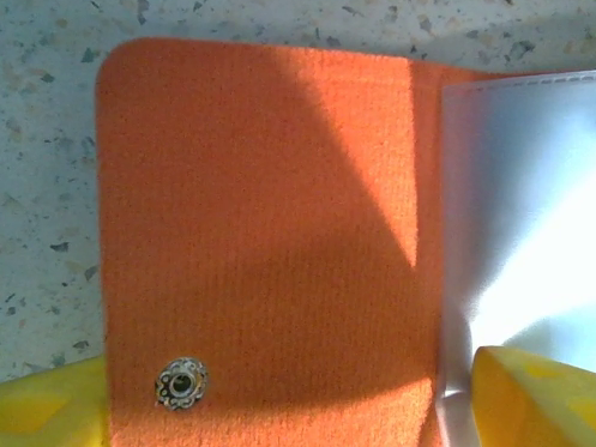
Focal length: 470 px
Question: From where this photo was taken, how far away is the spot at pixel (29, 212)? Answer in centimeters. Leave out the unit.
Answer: 9.1

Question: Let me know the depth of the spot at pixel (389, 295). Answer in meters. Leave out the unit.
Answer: 0.084

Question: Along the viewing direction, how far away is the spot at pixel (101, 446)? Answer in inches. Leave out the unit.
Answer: 2.8

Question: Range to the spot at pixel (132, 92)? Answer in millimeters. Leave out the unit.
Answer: 66

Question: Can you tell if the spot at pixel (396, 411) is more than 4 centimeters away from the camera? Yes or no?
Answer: yes

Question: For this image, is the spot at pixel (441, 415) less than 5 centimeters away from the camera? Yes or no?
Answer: no

